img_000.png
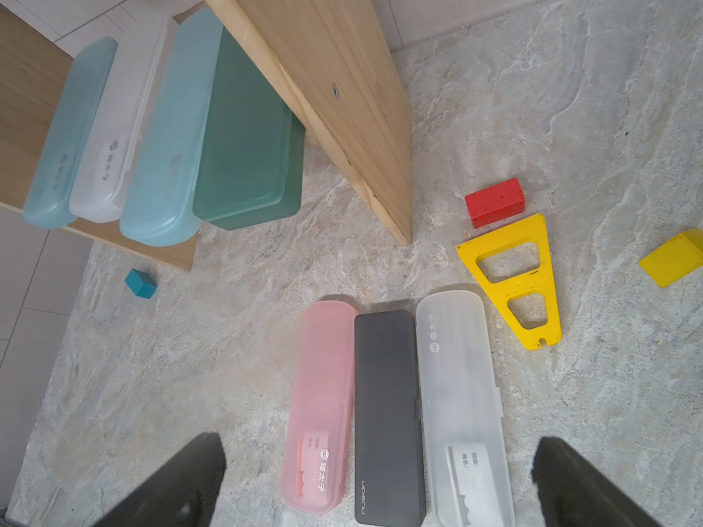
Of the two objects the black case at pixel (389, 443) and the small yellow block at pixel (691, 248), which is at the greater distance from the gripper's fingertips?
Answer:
the small yellow block
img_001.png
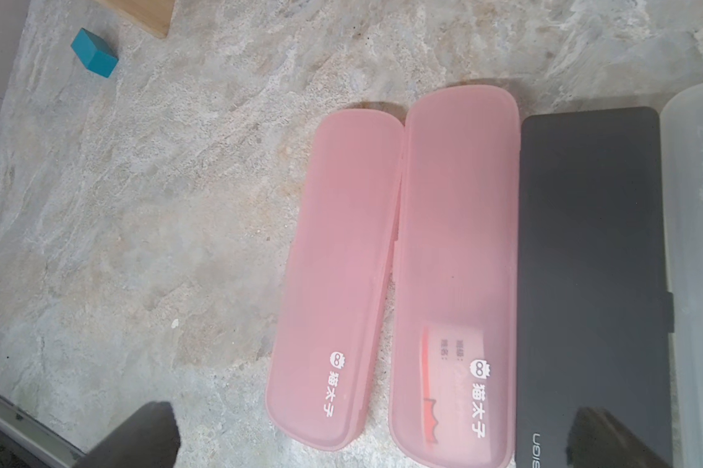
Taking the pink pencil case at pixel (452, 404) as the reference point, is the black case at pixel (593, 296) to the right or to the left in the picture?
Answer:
right
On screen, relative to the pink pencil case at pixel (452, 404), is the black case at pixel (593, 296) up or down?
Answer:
up
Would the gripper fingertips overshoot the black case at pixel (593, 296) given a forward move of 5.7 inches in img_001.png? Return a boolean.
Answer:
true
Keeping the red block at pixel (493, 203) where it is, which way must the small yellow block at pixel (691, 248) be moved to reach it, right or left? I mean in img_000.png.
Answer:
left
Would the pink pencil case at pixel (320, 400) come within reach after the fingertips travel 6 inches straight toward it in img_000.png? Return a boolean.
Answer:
false
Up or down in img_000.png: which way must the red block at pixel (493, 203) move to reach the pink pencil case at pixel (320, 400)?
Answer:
down
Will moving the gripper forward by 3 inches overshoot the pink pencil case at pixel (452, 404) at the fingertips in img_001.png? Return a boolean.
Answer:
false
